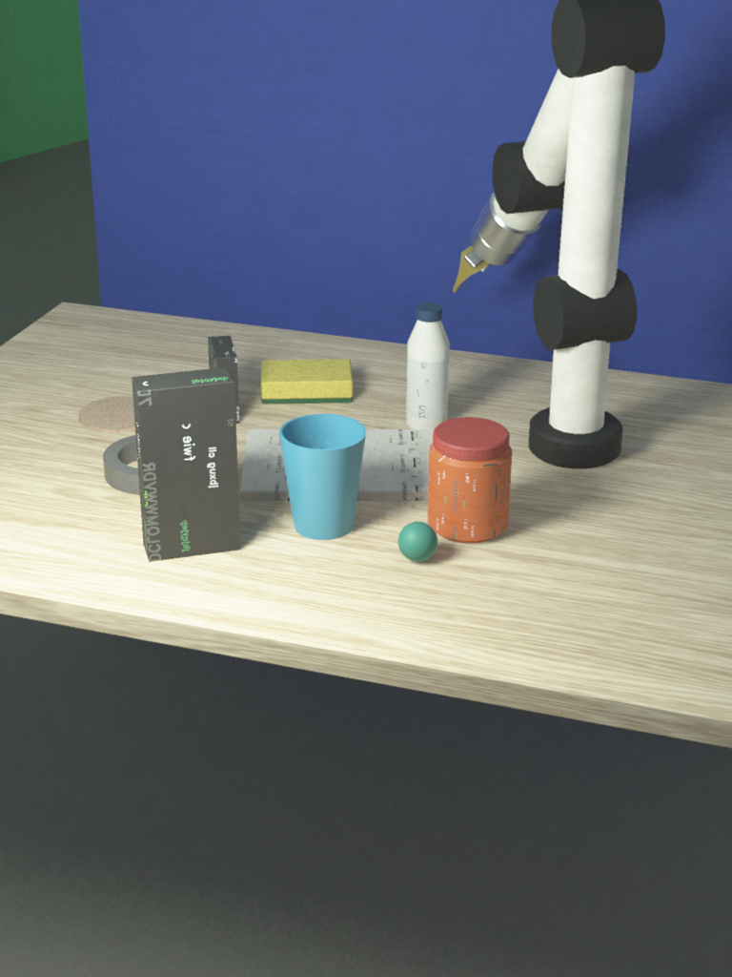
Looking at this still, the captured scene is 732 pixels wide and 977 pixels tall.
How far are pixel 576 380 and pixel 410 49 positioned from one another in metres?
0.583

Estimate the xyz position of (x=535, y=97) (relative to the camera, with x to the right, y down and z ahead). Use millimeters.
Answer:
(218, -503, 2034)

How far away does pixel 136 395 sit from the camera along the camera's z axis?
1.494 metres

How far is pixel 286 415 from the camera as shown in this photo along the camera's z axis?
6.186 feet

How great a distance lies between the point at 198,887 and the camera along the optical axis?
2.036 metres

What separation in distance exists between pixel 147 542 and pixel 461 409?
1.636 ft

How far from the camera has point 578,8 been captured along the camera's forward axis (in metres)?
1.543

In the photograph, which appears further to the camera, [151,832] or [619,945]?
[151,832]

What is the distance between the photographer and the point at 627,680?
4.552ft

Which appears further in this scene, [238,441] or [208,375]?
[238,441]

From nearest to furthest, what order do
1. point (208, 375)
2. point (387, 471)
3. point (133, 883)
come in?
1. point (208, 375)
2. point (387, 471)
3. point (133, 883)

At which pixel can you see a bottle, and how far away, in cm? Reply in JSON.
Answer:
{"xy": [427, 369], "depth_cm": 181.4}

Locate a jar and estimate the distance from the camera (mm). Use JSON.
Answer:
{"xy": [469, 480], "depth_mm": 1568}

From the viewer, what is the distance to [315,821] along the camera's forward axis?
2156 mm

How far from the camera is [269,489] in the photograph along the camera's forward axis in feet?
5.534

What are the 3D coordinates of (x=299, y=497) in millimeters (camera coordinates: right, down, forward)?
(-67, 9, 1592)

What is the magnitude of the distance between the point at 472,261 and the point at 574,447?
320mm

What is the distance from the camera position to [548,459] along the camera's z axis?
5.789 ft

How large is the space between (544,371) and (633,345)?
194mm
